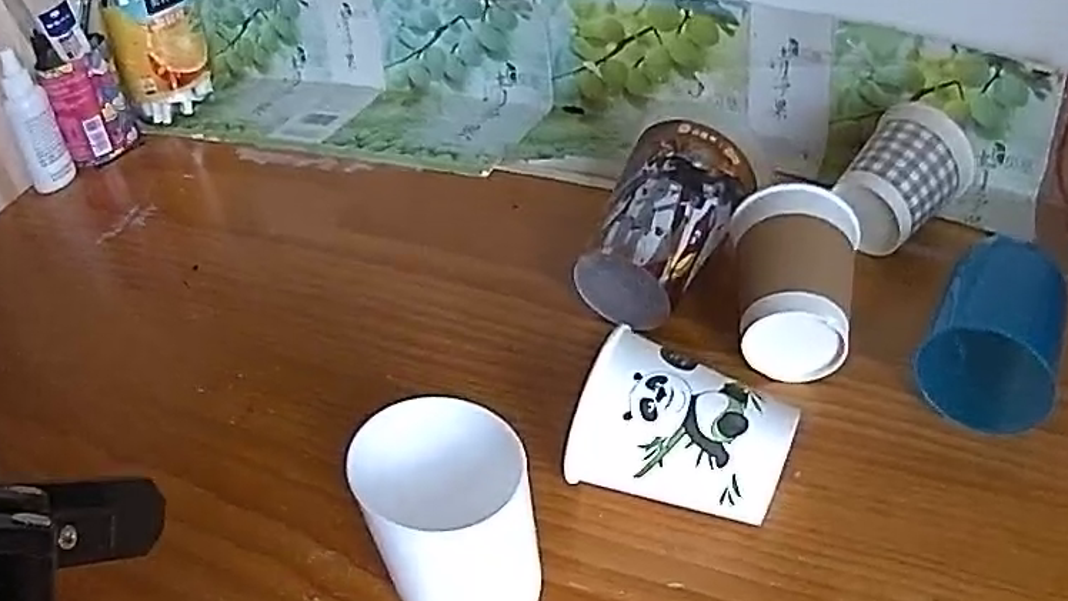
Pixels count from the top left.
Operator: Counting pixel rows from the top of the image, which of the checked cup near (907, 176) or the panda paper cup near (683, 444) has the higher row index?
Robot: the panda paper cup
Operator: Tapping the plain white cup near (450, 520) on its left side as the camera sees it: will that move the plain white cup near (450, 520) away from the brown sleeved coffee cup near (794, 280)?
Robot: no
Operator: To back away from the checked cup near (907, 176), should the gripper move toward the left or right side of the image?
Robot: left
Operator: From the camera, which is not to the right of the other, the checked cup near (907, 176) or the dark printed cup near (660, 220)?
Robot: the dark printed cup
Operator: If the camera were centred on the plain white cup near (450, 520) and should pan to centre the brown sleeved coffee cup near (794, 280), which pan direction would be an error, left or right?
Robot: left
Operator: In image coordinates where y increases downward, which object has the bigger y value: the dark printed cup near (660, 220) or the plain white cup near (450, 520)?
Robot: the plain white cup
